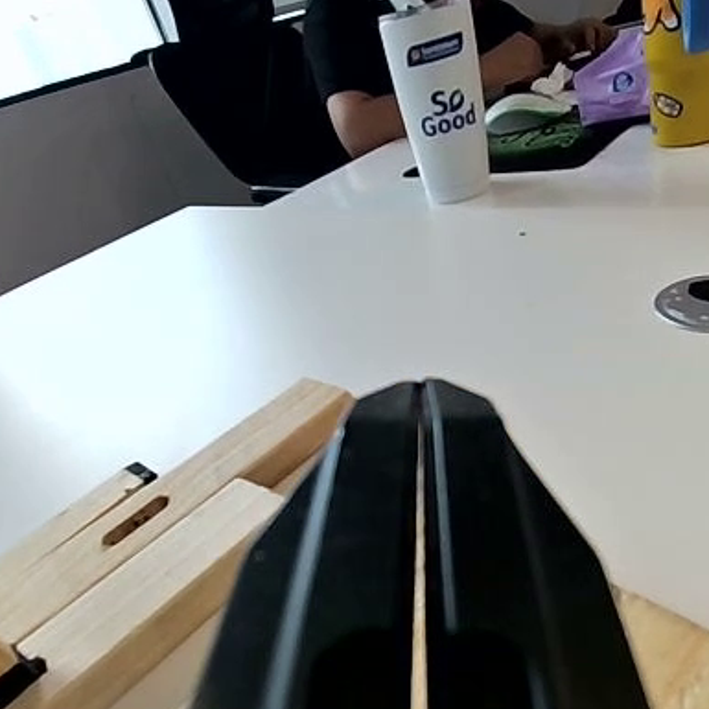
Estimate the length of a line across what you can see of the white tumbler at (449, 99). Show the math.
Actual size ≈ 7.5 cm
Edge pixels: (402, 111), (480, 92)
Apparent size = √((480 − 402)² + (111 − 92)²) = 80 px
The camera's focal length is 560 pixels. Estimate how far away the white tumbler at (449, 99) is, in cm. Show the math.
Distance from the camera = focal length × actual size / apparent size = 560 × 7.5 / 80 = 52.5 cm
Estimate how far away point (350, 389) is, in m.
0.319
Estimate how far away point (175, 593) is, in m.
0.200
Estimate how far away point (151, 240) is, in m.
0.716
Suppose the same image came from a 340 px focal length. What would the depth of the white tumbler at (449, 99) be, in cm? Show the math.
Distance from the camera = focal length × actual size / apparent size = 340 × 7.5 / 80 = 31.9 cm
